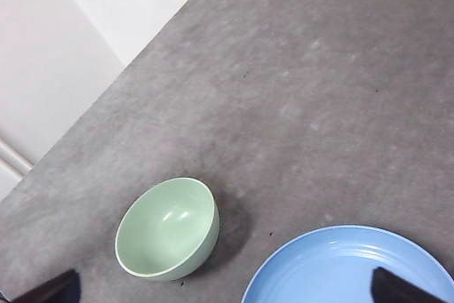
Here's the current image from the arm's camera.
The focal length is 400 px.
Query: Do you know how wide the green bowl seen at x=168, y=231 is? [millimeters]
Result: That'd be about 137 mm.
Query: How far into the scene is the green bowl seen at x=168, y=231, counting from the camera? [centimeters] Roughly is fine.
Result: Around 54 cm.
